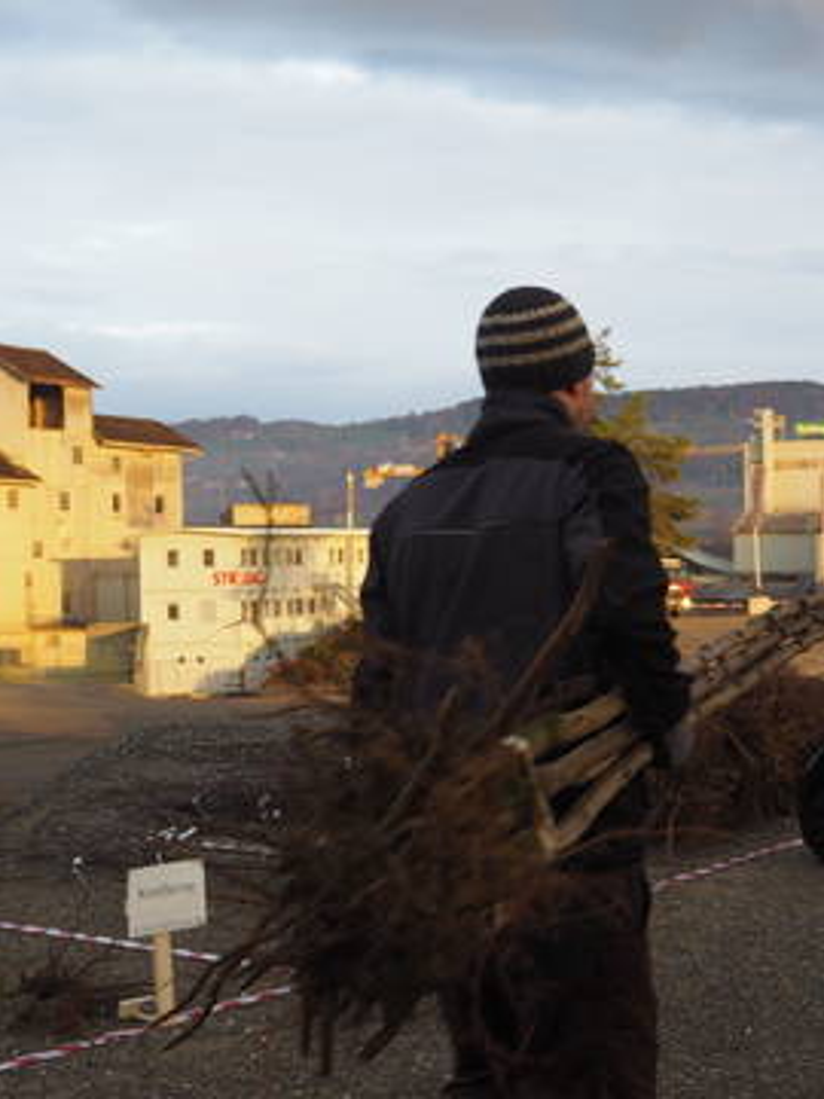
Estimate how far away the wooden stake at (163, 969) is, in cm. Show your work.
Opposite edges: (162, 933), (166, 1016)
Physical size ≈ 32.9 cm
Apparent size = √((166 - 162)² + (1016 - 933)²) = 83 px
Focal length ≈ 1490 px
Depth = focal length × physical size / apparent size = 1490 × 32.9 / 83 = 590.6 cm
